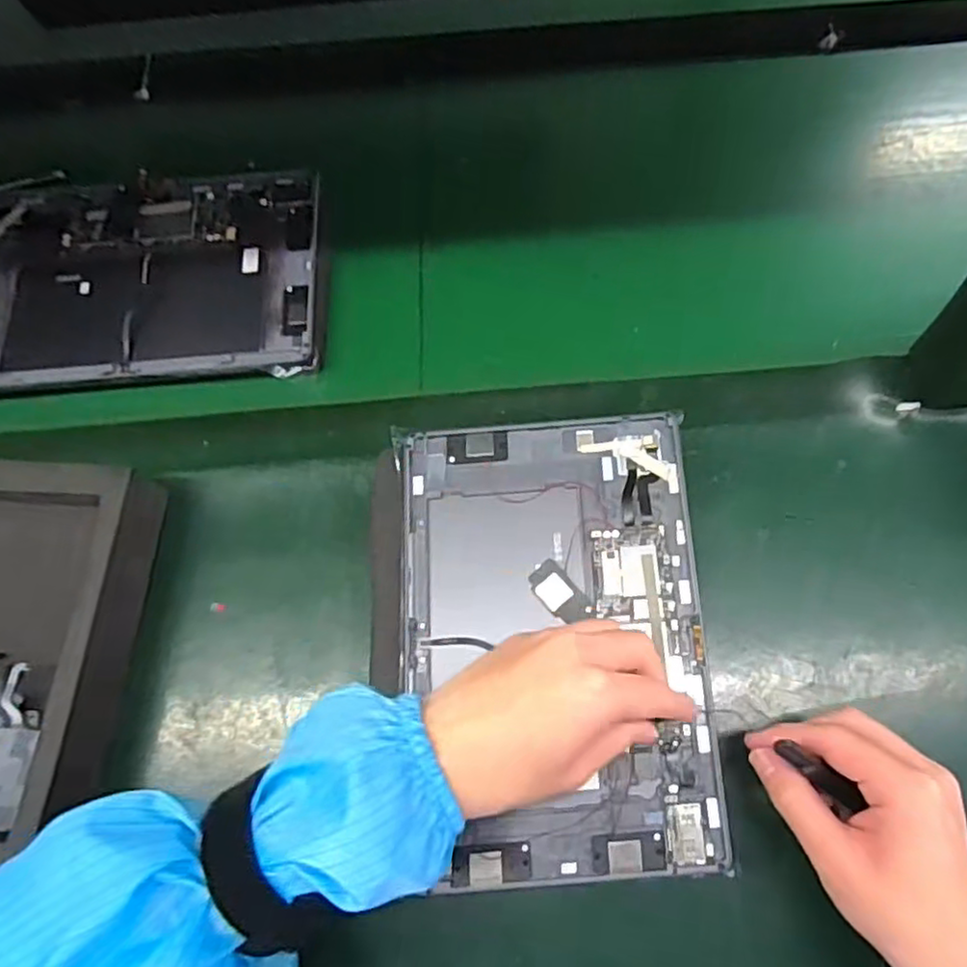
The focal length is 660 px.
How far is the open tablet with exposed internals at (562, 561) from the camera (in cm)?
37.4
